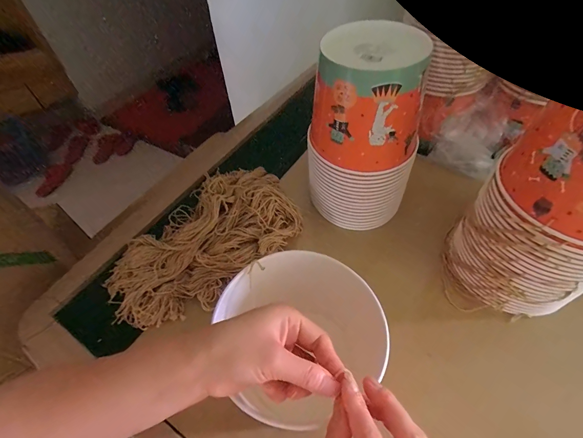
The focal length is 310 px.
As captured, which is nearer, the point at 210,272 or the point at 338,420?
the point at 338,420

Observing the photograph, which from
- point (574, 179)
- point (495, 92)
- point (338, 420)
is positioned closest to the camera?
point (338, 420)

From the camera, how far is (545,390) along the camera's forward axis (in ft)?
1.246

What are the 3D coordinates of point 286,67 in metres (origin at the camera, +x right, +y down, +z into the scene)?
(-0.024, -0.659, 1.360)

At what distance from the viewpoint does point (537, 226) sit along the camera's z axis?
0.313 metres

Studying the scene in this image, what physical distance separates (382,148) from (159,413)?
1.176 feet

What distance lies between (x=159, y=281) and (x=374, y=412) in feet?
1.120

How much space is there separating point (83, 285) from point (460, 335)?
563mm

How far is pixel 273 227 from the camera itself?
0.477 meters

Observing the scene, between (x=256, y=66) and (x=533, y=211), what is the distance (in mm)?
1277

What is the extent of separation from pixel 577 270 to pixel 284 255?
303 mm

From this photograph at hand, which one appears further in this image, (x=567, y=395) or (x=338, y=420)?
(x=567, y=395)

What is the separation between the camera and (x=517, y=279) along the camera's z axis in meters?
0.363

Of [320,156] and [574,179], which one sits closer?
[574,179]

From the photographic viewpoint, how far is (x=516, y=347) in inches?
16.03

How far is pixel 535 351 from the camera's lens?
1.316 ft

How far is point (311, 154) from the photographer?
1.520ft

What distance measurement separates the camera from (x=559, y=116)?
10.95 inches

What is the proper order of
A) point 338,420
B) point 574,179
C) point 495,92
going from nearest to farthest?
point 338,420, point 574,179, point 495,92

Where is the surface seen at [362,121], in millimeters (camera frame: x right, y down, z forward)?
(85, -116, 371)

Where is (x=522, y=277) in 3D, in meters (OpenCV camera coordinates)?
(0.264, 0.067, 0.356)

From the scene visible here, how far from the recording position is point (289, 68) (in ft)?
4.539

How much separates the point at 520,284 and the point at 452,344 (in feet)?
0.395
